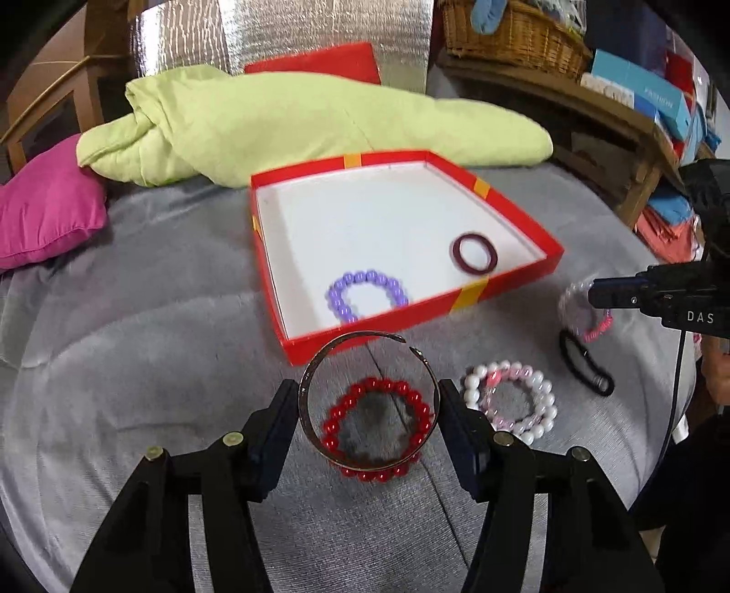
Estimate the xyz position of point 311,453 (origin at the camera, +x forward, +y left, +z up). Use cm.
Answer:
(14.1, 3.0, -7.9)

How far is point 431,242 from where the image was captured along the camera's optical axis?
252 millimetres

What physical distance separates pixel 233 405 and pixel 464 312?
0.176 metres

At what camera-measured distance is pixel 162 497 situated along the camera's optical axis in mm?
46

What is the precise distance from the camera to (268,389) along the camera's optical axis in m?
0.166

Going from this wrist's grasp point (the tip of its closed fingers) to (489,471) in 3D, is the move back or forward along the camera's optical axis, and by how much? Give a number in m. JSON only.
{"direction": "back", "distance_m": 0.064}

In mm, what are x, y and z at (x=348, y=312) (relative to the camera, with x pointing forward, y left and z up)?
(197, 12, 1)

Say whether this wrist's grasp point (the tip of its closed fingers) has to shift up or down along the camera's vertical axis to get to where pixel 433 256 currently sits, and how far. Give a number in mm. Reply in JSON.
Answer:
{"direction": "up", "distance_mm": 85}

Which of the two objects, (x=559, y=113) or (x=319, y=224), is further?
(x=559, y=113)

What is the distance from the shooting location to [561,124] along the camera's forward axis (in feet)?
2.040

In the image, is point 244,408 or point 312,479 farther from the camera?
point 244,408

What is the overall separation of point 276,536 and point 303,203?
12.31 inches

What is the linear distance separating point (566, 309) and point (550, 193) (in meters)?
0.314

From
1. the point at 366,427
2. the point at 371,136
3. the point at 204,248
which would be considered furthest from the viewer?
the point at 371,136

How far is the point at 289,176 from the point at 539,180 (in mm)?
451

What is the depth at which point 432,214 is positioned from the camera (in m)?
0.285

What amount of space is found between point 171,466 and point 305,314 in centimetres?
14.9

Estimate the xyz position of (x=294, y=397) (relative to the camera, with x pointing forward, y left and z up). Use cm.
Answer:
(10.8, 2.9, -3.4)

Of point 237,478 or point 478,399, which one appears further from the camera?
point 478,399

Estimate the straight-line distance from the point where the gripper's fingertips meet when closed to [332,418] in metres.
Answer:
0.038

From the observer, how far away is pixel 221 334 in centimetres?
19.2

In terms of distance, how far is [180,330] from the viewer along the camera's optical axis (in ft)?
0.627

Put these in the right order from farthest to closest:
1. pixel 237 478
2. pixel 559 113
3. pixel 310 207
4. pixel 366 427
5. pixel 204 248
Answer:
pixel 559 113 > pixel 310 207 > pixel 204 248 > pixel 366 427 > pixel 237 478

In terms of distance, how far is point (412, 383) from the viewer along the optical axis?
0.558 feet

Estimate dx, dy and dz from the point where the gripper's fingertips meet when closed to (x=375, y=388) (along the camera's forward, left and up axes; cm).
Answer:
(3.6, -0.7, -1.1)

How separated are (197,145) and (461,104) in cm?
47.7

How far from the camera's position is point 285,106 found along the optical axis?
292 millimetres
